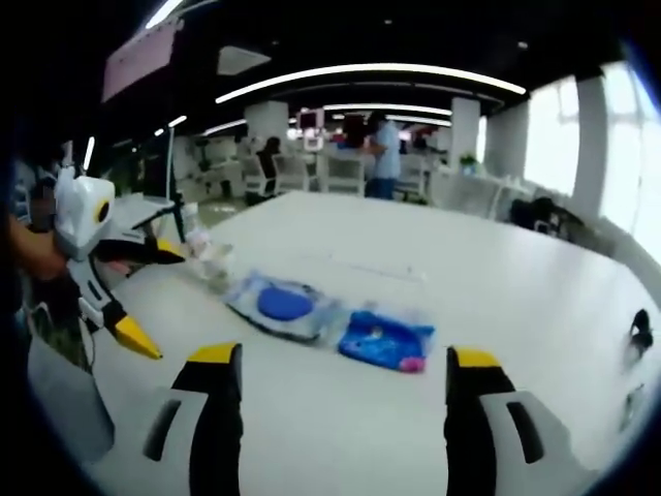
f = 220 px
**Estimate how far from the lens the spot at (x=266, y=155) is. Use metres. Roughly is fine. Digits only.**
2.6

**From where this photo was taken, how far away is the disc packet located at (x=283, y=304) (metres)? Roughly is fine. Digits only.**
0.4

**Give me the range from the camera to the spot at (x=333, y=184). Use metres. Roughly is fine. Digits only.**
2.6

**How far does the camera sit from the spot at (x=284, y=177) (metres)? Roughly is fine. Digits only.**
2.6

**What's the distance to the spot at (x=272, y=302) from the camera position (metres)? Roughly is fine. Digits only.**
0.4

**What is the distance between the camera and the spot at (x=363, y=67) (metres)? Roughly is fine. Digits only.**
2.8

